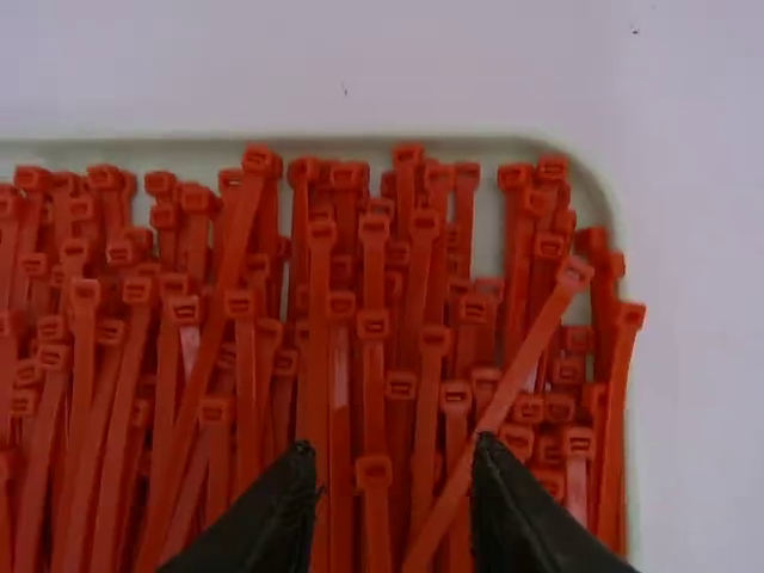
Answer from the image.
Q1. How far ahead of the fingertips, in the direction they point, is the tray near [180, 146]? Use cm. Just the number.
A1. 9.5

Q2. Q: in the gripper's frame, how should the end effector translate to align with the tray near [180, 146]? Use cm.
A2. left 7.3 / up 4.7

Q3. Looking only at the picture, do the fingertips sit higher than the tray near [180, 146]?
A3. no

